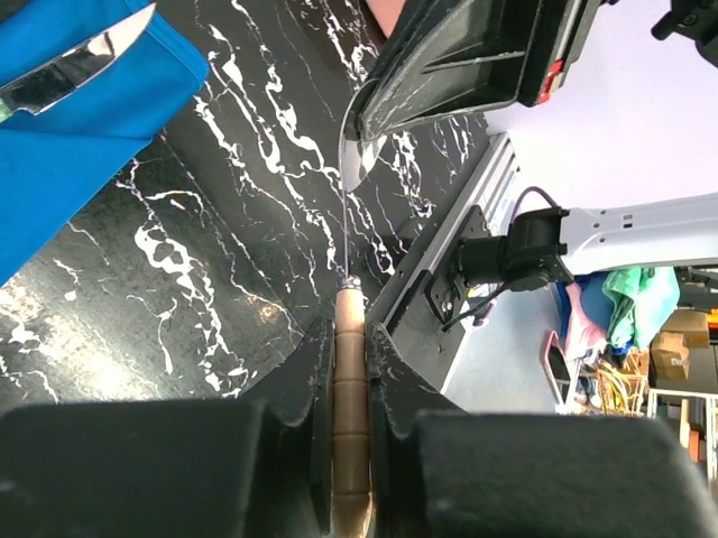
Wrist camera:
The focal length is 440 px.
Taken left-right from the claw, the knife at pixel (38,90) is located 17.3 cm left.
Counting only the direction the gripper points, the knife at pixel (38,90) is ahead of the jaw tips by 14.4 cm.
